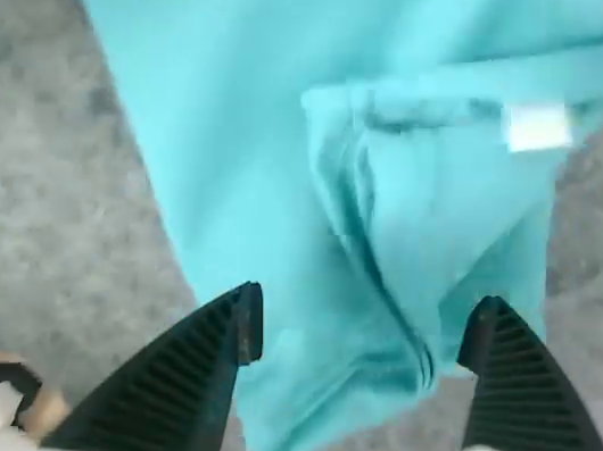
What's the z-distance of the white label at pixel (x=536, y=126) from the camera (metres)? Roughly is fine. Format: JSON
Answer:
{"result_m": 0.15}
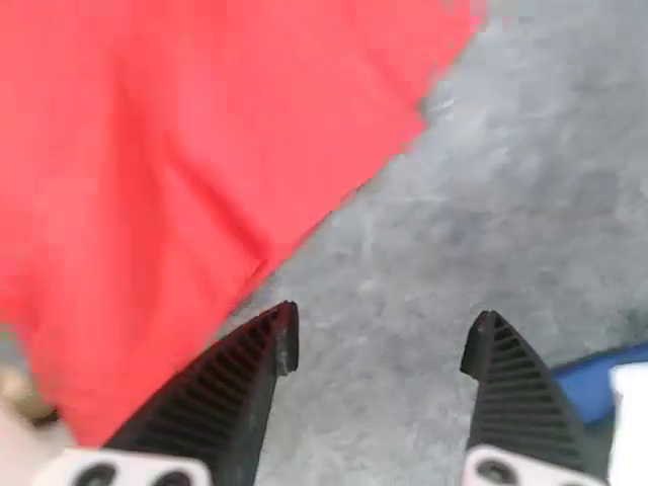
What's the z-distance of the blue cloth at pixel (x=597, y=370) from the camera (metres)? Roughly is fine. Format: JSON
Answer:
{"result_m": 0.22}
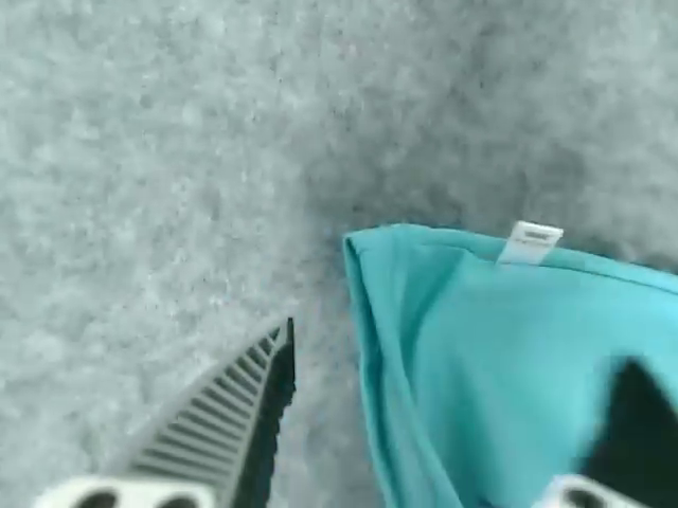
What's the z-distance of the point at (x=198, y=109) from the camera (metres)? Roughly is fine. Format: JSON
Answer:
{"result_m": 0.15}
